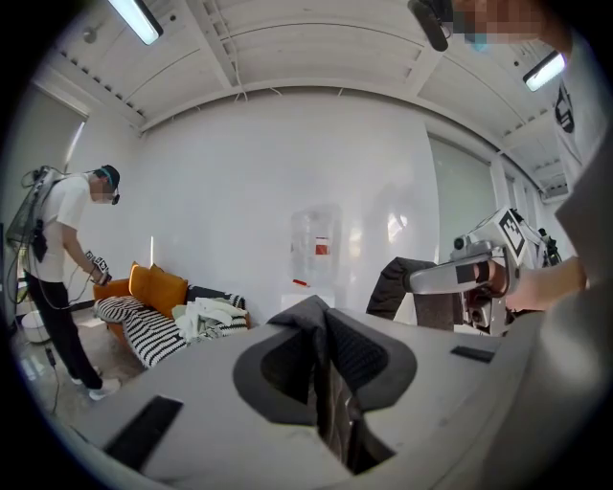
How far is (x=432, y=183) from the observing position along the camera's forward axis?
1.054 metres

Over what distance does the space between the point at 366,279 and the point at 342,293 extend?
0.685 ft

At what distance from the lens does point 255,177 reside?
3.583ft

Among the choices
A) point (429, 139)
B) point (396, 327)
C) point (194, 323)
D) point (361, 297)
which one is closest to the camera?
point (396, 327)

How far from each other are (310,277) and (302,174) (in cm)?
78.6

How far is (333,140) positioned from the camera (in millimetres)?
1083

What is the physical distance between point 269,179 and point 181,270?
1.193 m

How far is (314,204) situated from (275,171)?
430 millimetres

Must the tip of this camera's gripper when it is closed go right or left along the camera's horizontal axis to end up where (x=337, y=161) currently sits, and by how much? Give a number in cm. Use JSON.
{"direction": "right", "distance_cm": 18.6}

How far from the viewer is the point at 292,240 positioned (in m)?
0.849

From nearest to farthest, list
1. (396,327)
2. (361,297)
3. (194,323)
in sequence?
(396,327), (194,323), (361,297)

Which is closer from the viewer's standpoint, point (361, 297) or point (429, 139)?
point (361, 297)

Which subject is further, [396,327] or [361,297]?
[361,297]

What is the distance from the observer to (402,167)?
106.3 cm

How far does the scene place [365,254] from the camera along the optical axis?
41.38 inches

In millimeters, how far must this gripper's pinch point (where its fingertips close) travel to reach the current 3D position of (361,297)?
1067

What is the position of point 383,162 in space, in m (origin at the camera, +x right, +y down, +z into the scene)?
(0.593, -0.675, 1.067)

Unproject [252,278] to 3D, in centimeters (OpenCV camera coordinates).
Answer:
(-48.0, 28.7, 106.4)

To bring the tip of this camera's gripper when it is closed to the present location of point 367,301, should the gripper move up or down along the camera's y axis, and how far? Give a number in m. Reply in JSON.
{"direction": "down", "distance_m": 0.419}

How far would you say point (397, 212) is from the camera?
105.4cm

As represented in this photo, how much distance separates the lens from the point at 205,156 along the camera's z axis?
3.662 ft

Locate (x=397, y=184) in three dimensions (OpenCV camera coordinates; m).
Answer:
(0.692, -0.478, 1.060)

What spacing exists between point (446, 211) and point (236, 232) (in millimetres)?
1974

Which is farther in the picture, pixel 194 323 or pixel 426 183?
pixel 426 183

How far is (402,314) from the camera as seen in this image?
1017 millimetres

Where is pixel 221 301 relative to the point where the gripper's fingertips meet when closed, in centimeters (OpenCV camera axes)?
(-65.4, 37.3, 76.3)

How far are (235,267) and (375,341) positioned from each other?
1.217 metres
